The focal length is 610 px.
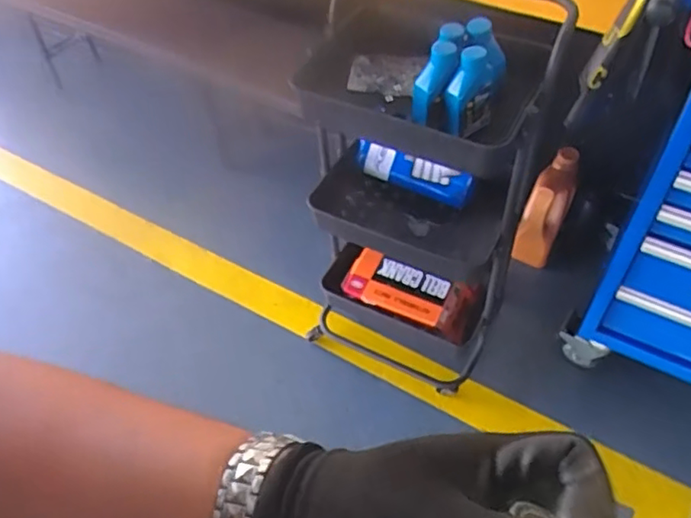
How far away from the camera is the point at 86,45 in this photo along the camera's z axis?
7.936 ft

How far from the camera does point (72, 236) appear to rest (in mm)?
1789

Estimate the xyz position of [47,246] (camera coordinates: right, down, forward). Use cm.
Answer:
(-87.2, -3.7, 178.3)

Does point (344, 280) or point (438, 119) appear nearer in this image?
point (438, 119)

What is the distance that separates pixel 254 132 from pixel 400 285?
2.404 ft

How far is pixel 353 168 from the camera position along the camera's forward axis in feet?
4.329

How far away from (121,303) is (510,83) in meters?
1.226

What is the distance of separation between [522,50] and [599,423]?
3.324 feet

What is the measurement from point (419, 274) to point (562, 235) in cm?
50.1

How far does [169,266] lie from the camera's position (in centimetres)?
177.2

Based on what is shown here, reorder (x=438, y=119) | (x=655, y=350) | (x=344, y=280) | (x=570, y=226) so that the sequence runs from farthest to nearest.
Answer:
(x=570, y=226)
(x=344, y=280)
(x=655, y=350)
(x=438, y=119)

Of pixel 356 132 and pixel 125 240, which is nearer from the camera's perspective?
pixel 356 132

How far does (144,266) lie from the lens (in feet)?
5.793

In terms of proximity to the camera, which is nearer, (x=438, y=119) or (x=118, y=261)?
(x=438, y=119)

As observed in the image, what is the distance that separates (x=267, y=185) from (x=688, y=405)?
1.301m

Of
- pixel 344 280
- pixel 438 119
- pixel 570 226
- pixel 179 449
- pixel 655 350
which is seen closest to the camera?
pixel 179 449

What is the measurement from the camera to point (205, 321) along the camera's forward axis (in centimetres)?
174.7

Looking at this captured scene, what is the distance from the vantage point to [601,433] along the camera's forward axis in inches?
62.49

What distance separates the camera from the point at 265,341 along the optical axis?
5.435 ft

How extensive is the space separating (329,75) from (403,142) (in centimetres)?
41.6

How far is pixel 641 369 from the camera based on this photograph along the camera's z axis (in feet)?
4.969

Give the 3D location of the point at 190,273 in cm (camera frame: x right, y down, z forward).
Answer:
(-45.0, 4.3, 176.4)

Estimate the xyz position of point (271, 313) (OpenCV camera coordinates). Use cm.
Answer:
(-20.1, 14.9, 166.0)
